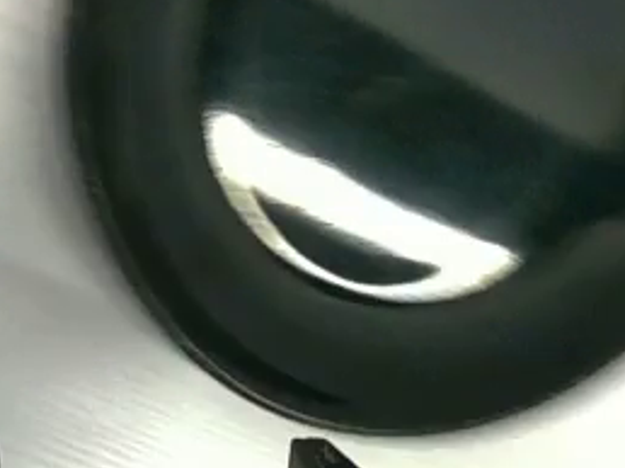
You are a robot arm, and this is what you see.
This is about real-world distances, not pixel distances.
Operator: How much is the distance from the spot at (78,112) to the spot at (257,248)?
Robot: They're about 4.4 cm apart.
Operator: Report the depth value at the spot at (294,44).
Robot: Approximately 18.7 cm.
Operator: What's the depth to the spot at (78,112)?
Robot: Approximately 17.6 cm.
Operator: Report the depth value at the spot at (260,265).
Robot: Roughly 19.0 cm.
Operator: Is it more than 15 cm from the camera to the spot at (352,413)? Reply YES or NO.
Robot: YES
